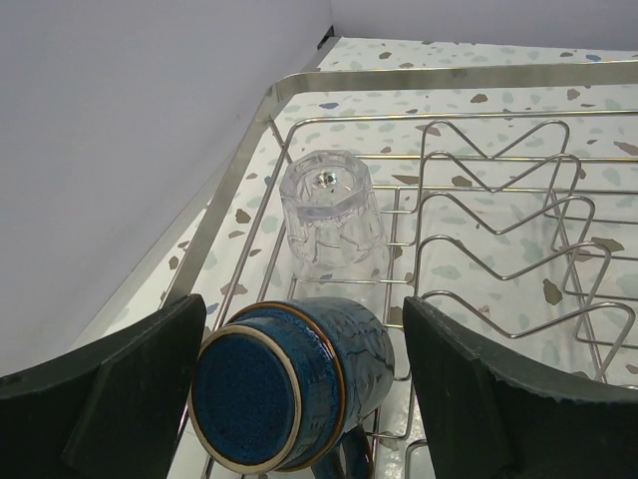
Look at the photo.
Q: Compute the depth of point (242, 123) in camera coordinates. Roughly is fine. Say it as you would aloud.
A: Forty-four centimetres
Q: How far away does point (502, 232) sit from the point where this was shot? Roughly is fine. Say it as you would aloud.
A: Twenty-nine centimetres
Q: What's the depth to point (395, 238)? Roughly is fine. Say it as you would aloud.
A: Thirty centimetres
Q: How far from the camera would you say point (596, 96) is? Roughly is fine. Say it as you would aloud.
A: Thirty-eight centimetres
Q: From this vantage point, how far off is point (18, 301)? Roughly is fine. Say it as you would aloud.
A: Twenty-five centimetres
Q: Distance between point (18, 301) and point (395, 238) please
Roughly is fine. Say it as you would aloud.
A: Twenty-six centimetres
